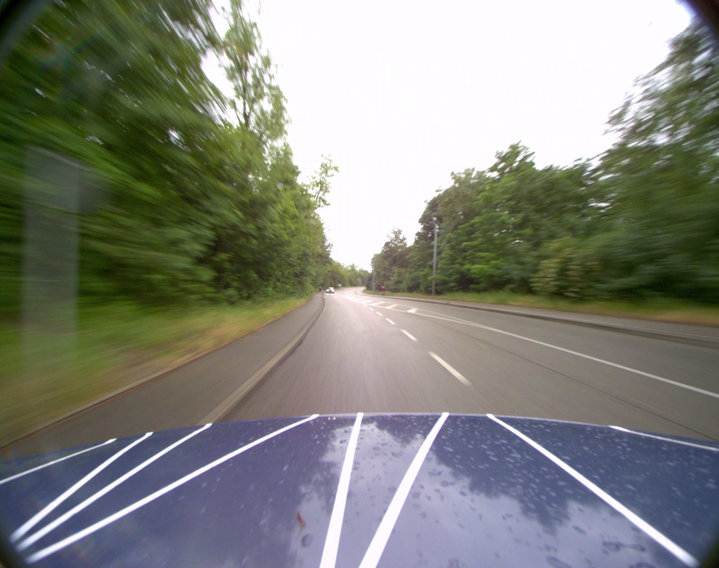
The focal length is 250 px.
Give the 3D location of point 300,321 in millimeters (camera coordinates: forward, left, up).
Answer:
(10753, 2582, -1465)

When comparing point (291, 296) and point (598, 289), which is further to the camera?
point (291, 296)

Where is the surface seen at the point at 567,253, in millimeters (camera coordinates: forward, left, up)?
(13288, -10890, 1741)

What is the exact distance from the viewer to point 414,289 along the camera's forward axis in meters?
42.5

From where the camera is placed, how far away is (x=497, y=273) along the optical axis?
19139mm

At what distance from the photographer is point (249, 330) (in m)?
7.24

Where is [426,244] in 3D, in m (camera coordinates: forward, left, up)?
(38.92, -10.15, 6.47)

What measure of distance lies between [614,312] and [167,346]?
1528 cm

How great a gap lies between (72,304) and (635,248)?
19.7m

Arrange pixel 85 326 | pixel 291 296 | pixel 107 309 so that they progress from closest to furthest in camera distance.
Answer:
pixel 85 326
pixel 107 309
pixel 291 296

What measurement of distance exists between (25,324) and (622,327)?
14.7m

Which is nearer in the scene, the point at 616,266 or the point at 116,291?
the point at 116,291

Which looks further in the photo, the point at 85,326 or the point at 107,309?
the point at 107,309

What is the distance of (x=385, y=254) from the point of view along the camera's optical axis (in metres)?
60.8

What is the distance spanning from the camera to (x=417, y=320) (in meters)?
11.2

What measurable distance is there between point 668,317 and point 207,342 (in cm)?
1450

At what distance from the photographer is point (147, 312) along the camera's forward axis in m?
6.61

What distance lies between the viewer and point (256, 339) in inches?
276

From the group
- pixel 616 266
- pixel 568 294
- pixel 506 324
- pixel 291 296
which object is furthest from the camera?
pixel 291 296

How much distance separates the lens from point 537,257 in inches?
788

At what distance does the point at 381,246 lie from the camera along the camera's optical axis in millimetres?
72037

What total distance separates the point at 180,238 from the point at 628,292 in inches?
671

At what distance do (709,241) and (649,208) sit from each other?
11.2 feet
